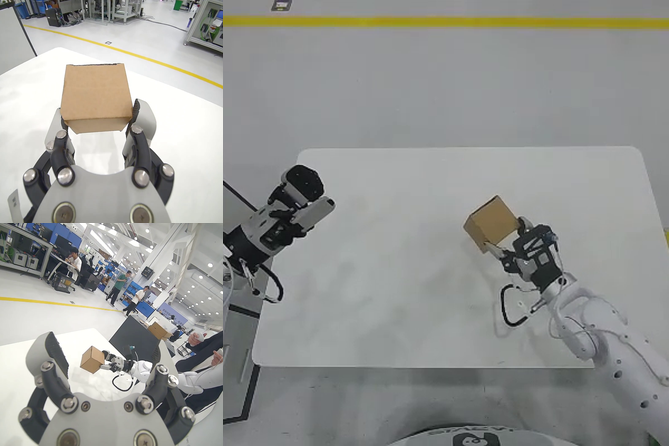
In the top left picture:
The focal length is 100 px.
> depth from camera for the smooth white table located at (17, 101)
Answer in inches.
13.1
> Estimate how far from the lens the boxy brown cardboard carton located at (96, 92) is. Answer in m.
0.124
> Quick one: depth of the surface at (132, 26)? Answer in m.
2.832
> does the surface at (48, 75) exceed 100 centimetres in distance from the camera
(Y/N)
N
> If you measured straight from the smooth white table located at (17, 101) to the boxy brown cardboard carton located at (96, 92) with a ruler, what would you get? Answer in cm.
37.9
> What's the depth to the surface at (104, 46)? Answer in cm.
202.1
